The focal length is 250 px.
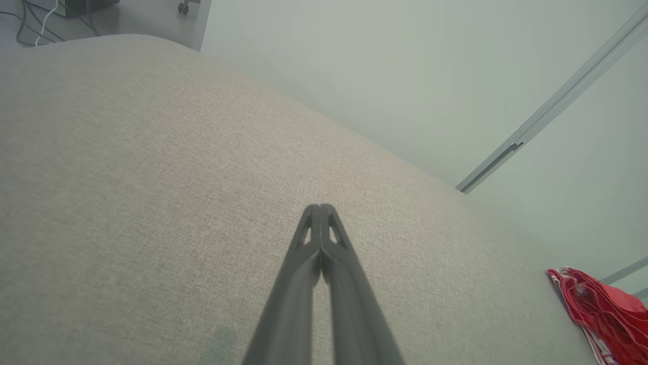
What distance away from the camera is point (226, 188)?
224 millimetres

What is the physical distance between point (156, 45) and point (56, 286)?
1.211 ft

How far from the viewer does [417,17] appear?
62.5 cm

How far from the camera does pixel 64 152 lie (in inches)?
7.03

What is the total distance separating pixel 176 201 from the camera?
0.19 meters

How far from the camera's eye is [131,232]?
0.17m

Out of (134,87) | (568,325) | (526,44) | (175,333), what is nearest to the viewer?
(175,333)

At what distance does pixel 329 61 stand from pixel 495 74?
0.47 m

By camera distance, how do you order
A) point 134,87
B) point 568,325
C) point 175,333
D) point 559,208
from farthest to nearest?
point 559,208, point 568,325, point 134,87, point 175,333

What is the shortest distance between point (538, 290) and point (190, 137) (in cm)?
54.4

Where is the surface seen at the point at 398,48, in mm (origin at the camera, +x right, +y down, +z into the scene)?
(202, -398, 671)

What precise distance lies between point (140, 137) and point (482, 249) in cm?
45.7

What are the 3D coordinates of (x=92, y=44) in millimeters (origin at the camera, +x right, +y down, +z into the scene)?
(-290, -186, 291)

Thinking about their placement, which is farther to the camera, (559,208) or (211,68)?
(559,208)

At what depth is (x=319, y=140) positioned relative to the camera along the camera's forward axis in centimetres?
37.1

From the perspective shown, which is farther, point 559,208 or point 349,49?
point 559,208

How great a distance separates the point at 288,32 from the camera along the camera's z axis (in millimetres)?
670

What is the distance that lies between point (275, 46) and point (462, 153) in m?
0.69

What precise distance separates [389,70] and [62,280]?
778 mm

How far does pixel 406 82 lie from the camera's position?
2.368 feet

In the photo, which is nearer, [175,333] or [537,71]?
[175,333]

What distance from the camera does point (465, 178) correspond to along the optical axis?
0.89 meters

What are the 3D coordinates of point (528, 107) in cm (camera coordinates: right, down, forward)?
(62.1, -26.2, 73.0)
